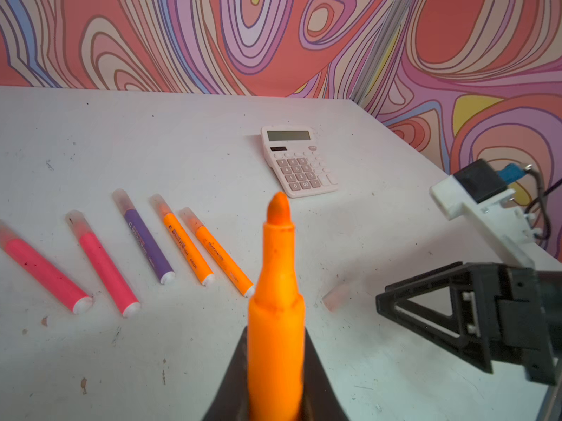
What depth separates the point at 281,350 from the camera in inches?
2.46

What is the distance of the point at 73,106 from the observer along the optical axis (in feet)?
1.249

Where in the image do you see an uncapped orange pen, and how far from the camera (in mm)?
(278, 277), 63 mm

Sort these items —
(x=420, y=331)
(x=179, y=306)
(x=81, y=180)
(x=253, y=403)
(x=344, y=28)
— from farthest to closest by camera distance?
(x=344, y=28)
(x=81, y=180)
(x=179, y=306)
(x=420, y=331)
(x=253, y=403)

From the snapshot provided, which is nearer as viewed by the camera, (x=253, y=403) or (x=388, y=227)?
(x=253, y=403)

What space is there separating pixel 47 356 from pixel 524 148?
2.840ft

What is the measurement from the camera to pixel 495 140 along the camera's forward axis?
596 mm

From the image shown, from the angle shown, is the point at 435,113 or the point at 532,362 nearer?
the point at 532,362

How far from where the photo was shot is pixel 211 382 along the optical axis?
20.2 cm

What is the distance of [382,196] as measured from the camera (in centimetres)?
47.6

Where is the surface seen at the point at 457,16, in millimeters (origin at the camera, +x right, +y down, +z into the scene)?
(449, -463, 609)

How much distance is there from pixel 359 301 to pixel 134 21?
592 mm

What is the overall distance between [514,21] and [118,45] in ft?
2.751

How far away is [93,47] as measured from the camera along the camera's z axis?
42.1cm

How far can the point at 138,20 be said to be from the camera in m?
0.431

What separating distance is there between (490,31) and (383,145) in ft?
1.070

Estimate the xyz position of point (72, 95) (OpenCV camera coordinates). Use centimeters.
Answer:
(-36.6, -18.8, 39.9)

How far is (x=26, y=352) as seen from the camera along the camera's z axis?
17.8 cm
